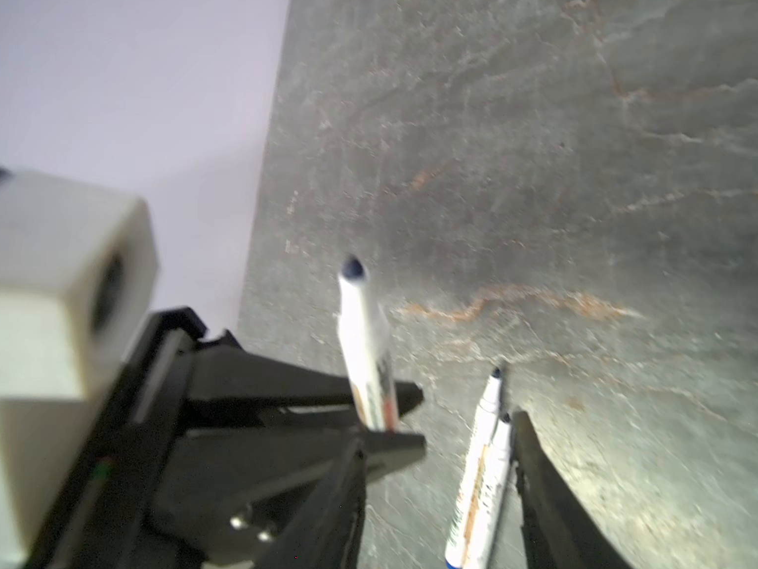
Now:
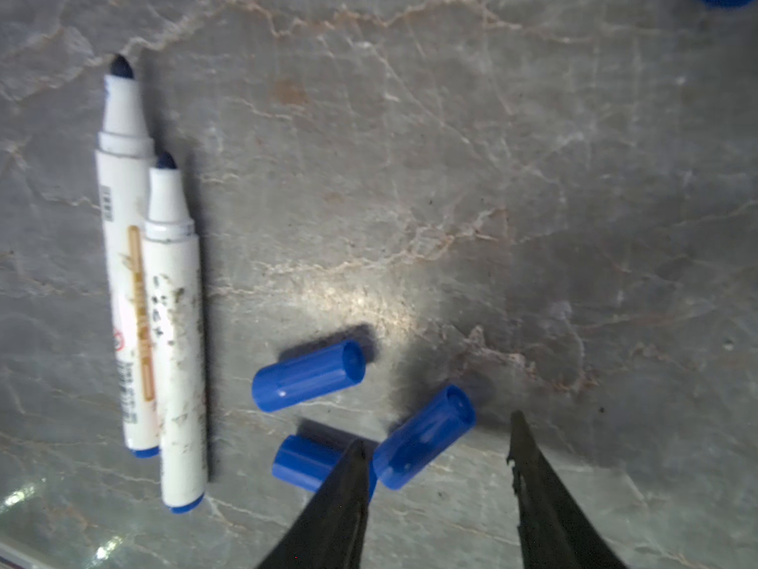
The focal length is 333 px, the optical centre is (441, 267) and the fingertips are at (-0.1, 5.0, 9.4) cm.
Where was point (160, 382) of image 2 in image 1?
[475, 531]
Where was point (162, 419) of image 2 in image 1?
[471, 553]
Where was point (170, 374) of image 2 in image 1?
[483, 530]
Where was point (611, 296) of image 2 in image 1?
out of view
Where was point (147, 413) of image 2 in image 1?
[463, 544]
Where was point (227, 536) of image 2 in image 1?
out of view
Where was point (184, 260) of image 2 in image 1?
[504, 470]
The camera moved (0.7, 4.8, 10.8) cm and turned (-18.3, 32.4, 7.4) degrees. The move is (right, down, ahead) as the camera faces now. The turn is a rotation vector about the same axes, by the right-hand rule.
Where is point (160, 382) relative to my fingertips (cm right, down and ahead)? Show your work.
Match in image 1: (475, 531)
Lens distortion: small
With the camera's turn undone = (475, 531) rotated by (18.3, -32.4, -7.4) degrees = (311, 406)
Disparity in x = 311 − 160 = 151 px
Pixels from centre = 311 − 441 = -130 px
Depth = (focal length × move right − pixels from centre × move ahead) ÷ disparity = (333 × 0.7 − (-130) × 10.8) ÷ 151 = (233.1 − (-1404)) ÷ 151 = 1637.1 ÷ 151 = 10.8 cm
Right of the camera ≈ -9.1 cm
Down from the camera ≈ 3.5 cm
Offset = (right, down, depth) − fingertips = (-9.1, 3.5, 10.8) − (-0.1, 5.0, 9.4) = (-9.0, -1.5, 1.4) cm
Would closing now pinch that exact spot? no
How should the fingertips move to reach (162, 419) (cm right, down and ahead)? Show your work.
Match in image 1: (471, 553)
Lens distortion: small
With the camera's turn undone = (471, 553) rotated by (18.3, -32.4, -7.4) degrees = (311, 423)
Disparity in x = 311 − 162 = 149 px
Pixels from centre = 311 − 441 = -130 px
Depth = (focal length × move right − pixels from centre × move ahead) ÷ disparity = (333 × 0.7 − (-130) × 10.8) ÷ 149 = (233.1 − (-1404)) ÷ 149 = 1637.1 ÷ 149 = 11.0 cm
Right of the camera ≈ -9.3 cm
Down from the camera ≈ 4.7 cm
Offset = (right, down, depth) − fingertips = (-9.3, 4.7, 11.0) − (-0.1, 5.0, 9.4) = (-9.2, -0.3, 1.6) cm
Would closing now pinch that exact spot? no
